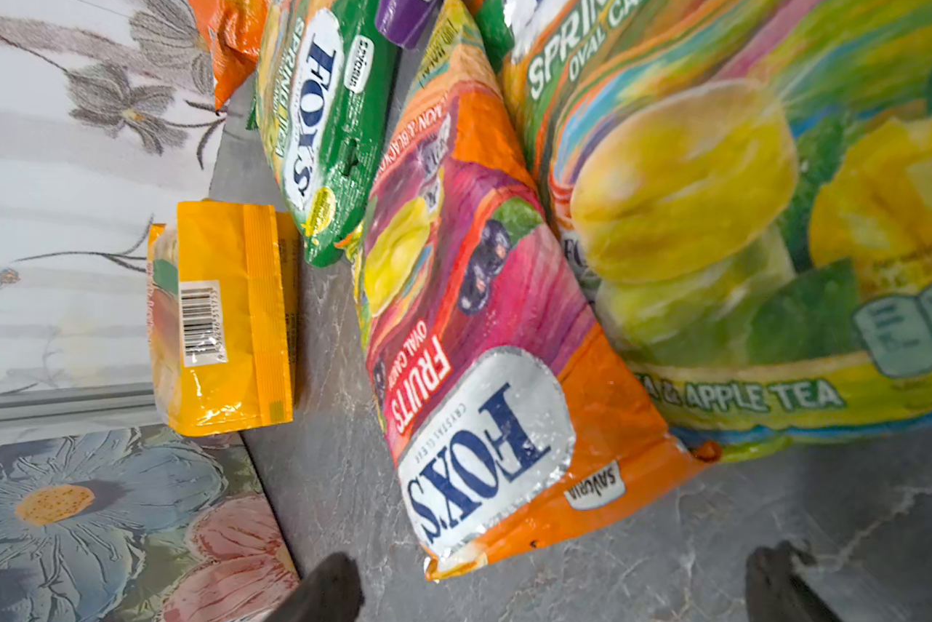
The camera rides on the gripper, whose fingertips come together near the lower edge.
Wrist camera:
Seen from the wrist camera, the bag at column 866, row 103 is offset from the fingertips by 1.8 inches right.
Along where the gripper points, the separation between its tips and the bag at column 866, row 103 is 0.5 inches.
In the wrist view, the vertical jog that puts the tool tip in line with the green packet at column 328, row 57 is 3.2 inches up.
The up/down offset of the bag at column 866, row 103 from the tool axis, in the tool frame, is 3.2 inches up.
The forward distance from the fingertips along the gripper's axis to the green packet at column 328, row 57 is 7.8 inches.
